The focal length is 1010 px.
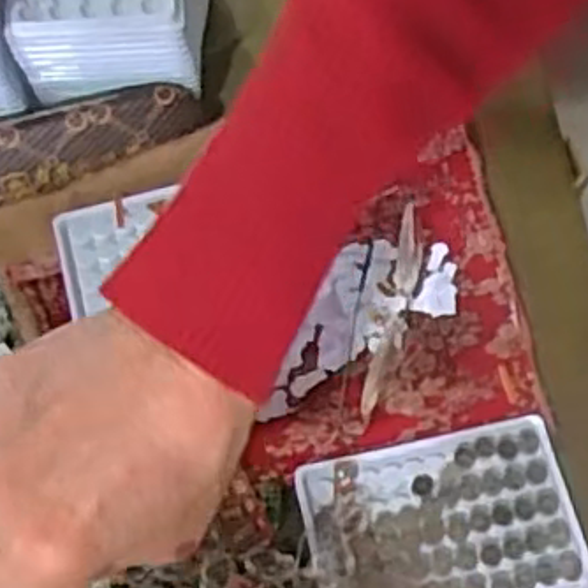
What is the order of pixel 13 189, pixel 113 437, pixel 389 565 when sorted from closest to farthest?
pixel 113 437 < pixel 389 565 < pixel 13 189

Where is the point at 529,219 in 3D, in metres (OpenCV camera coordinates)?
(0.134, -0.043, 0.575)

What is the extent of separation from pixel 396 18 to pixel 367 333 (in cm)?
26.9

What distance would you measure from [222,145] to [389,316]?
0.253 metres

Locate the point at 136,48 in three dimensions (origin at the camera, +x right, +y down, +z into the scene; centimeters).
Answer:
(-8.3, -12.9, 52.7)

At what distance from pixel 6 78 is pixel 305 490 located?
26.0cm

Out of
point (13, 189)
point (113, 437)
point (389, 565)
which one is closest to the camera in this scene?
point (113, 437)

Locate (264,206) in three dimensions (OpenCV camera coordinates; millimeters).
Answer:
(-9, -26, 295)

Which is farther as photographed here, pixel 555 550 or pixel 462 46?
pixel 555 550

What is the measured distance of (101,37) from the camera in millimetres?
518

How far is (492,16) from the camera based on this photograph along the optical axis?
1.000 feet

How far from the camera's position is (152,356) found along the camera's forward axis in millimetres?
289

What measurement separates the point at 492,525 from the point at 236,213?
26.4 centimetres

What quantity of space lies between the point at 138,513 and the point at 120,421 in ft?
0.088

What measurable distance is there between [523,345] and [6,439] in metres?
0.314

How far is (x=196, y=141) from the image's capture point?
0.543 m

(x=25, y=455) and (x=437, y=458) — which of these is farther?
(x=437, y=458)

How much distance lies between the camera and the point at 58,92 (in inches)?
21.83

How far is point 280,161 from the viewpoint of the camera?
29.4cm

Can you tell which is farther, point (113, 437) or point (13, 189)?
point (13, 189)

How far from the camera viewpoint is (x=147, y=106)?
537mm

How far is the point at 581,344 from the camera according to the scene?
0.553m

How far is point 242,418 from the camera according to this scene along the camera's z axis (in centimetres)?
29.6
